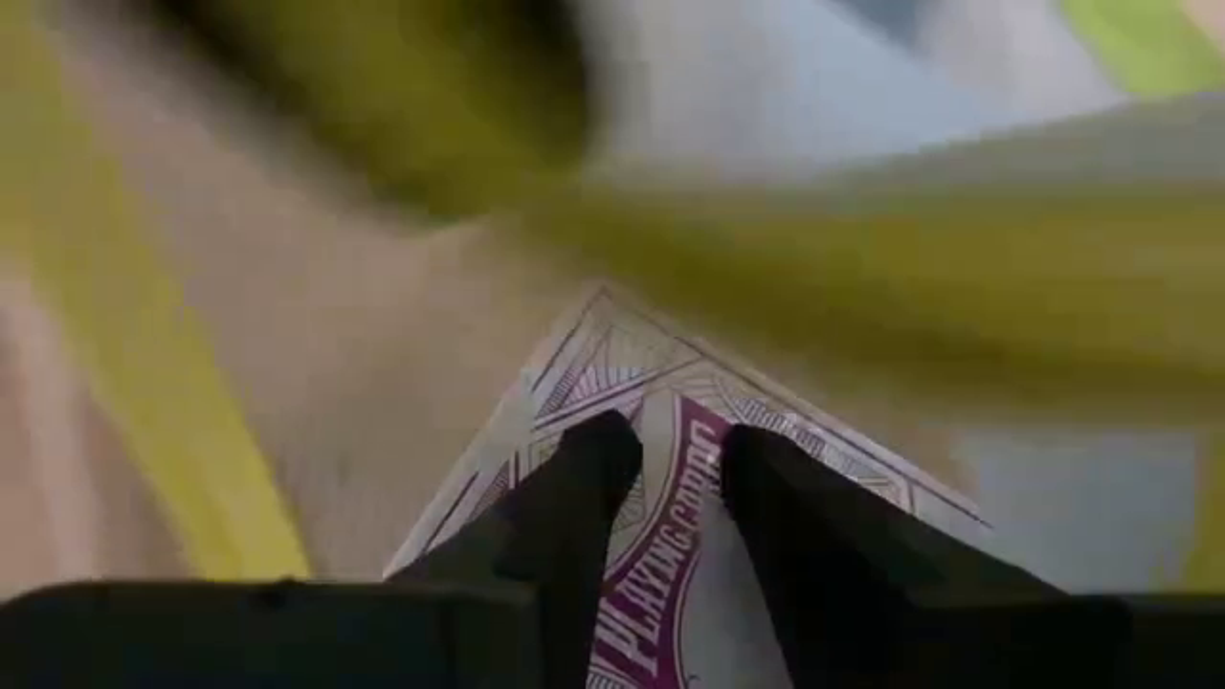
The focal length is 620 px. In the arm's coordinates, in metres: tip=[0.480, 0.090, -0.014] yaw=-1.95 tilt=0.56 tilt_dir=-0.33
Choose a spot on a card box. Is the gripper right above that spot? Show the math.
Card box: pixel (661, 410)
Going straight down, the gripper lands at: (673, 453)
Error right in the picture ≈ -0.002 m
Error up in the picture ≈ 0.008 m
Picture right, in the arm's axes = (cos(yaw), sin(yaw)) = (cos(-1.95), sin(-1.95)) = (-0.370, -0.929)
Picture up, in the arm's axes = (-sin(yaw), cos(yaw)) = (0.929, -0.370)
Move = error right × picture right + error up × picture up = -0.002 × (-0.370, -0.929) + 0.008 × (0.929, -0.370) = (0.008, -0.001) m
New position = tip + move = (0.480, 0.090) + (0.008, -0.001) = (0.488, 0.089) m
Length of the move = √(0.008² + (-0.001)²) = 0.008 m
Lined up (within 0.02 m)? 0.008 < 0.02, so yes
